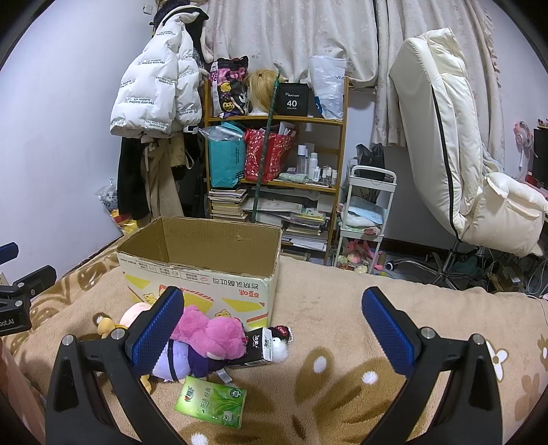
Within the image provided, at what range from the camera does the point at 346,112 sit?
78.1cm

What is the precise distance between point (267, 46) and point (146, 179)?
1.00 meters

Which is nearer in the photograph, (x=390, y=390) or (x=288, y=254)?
(x=390, y=390)

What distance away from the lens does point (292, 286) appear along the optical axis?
1.287ft

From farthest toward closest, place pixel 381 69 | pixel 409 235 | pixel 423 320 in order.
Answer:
pixel 409 235, pixel 381 69, pixel 423 320

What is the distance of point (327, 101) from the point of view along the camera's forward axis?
0.80m

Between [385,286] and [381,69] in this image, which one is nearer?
[385,286]

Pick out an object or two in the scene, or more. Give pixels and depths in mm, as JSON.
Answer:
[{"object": "pink plush", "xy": [212, 332], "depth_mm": 212}, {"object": "green tissue pack", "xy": [211, 404], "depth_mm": 162}, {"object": "beige blanket", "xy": [343, 308], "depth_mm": 338}, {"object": "purple plush", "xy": [175, 363], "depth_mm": 194}]

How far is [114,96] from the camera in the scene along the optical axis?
816 mm

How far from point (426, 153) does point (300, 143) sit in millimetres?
723

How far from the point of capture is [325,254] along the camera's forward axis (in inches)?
43.00

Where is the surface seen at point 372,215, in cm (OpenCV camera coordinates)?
(44.0, -5.4, 86.5)

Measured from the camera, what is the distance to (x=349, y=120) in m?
1.02

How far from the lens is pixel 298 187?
38.74 inches

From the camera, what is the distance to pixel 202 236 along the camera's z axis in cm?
38.7

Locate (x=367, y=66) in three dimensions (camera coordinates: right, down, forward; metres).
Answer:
(0.475, -0.809, 0.757)

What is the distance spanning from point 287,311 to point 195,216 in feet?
3.44

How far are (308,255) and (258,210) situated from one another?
364 mm
